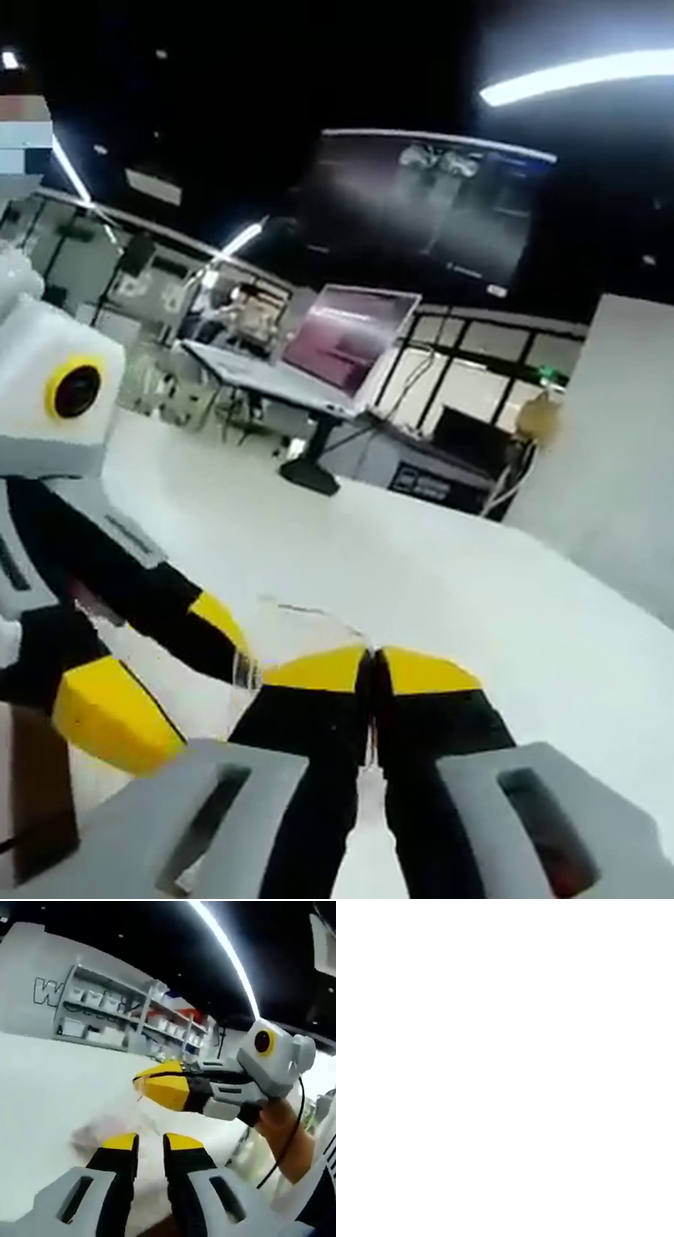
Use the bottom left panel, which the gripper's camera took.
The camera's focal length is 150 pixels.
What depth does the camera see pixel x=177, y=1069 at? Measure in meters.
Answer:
0.14
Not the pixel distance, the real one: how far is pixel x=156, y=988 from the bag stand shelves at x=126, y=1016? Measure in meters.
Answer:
1.01
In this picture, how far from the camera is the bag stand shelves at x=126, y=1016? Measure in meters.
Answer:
2.49
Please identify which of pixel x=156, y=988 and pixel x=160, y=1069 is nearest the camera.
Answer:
pixel x=160, y=1069
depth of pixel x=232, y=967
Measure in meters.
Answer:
2.41
